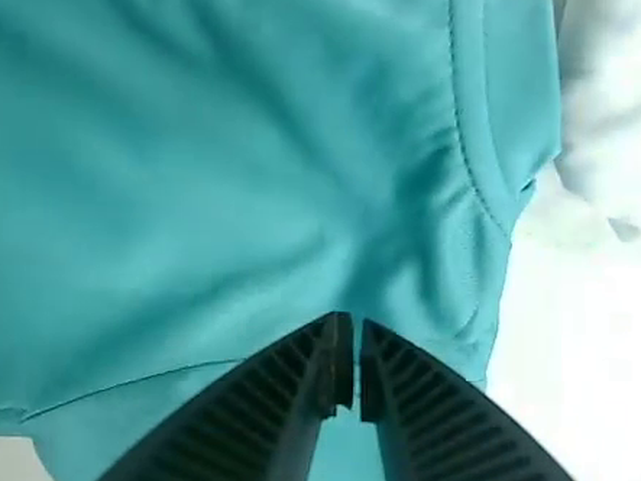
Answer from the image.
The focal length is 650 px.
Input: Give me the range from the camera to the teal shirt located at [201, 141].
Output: 190 mm
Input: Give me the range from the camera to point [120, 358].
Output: 203 mm
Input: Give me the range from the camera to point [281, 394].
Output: 109 mm
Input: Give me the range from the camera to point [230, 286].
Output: 198 mm
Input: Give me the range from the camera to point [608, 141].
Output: 157 mm
